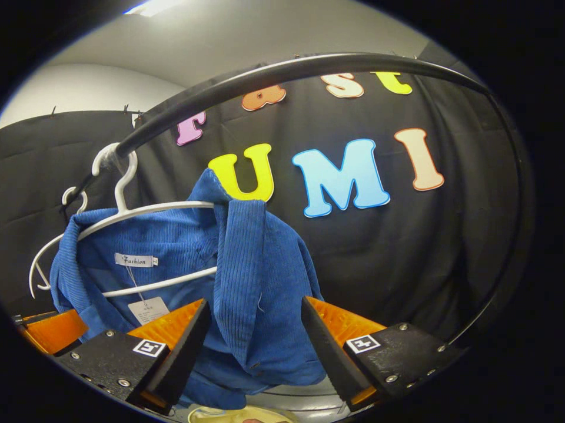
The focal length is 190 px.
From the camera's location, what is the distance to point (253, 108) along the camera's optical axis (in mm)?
801

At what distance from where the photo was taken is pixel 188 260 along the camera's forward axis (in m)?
0.20

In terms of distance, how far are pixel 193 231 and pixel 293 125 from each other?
73.1 centimetres

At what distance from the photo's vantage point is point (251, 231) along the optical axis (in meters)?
0.14

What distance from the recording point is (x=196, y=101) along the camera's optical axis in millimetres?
103

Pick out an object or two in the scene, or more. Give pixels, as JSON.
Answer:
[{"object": "rail", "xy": [288, 67]}]

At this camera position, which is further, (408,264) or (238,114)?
(238,114)

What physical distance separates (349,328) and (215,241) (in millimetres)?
188

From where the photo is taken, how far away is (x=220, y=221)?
187 millimetres

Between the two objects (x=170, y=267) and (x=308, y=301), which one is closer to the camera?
(x=308, y=301)

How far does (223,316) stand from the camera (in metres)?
0.14

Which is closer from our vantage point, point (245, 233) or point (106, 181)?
point (245, 233)

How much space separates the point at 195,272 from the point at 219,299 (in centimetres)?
7.5

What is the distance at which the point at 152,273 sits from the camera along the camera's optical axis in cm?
17.3

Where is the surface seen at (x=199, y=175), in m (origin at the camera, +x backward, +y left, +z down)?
(-0.909, 0.434, -0.218)

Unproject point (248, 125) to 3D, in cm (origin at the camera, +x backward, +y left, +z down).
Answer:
(-82.7, 15.1, -48.4)

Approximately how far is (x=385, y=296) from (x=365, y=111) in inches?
36.96

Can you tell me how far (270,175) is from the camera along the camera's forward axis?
2.721 feet
